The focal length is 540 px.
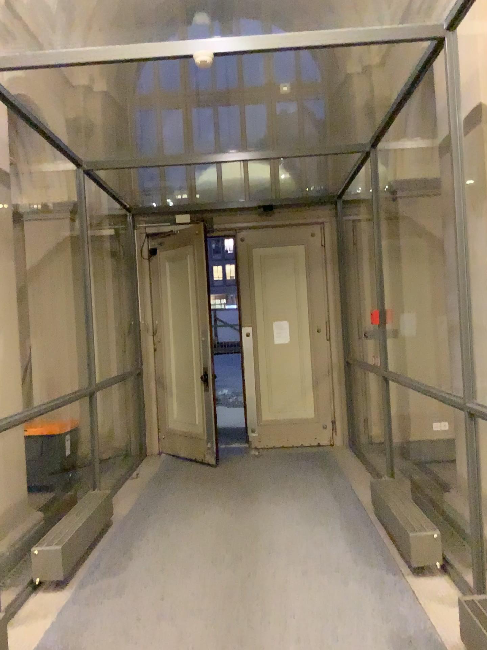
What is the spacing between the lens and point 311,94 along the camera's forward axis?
3.91 meters

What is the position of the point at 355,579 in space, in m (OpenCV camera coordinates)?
(0.69, 1.60, 3.31)

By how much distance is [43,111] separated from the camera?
3836mm

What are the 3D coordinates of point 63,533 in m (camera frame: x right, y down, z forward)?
(-1.21, 1.46, 3.65)

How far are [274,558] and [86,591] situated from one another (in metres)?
1.21

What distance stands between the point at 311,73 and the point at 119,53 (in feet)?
4.23

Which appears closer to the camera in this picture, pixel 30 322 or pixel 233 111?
pixel 233 111

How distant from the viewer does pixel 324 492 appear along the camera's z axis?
4.91 m

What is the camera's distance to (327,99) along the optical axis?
13.2ft

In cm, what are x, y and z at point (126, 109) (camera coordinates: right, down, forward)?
(-86, -155, 402)

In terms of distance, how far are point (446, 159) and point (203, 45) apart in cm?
150

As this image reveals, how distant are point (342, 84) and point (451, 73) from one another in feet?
2.95

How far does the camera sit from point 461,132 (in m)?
3.03

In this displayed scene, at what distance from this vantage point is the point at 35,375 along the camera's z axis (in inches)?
183

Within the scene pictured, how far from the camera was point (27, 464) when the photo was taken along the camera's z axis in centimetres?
478

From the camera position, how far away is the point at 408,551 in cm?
342

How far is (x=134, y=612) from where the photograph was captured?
305cm

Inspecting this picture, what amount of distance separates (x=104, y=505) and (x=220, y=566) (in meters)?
1.18

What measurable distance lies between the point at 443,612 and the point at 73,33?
12.2 feet
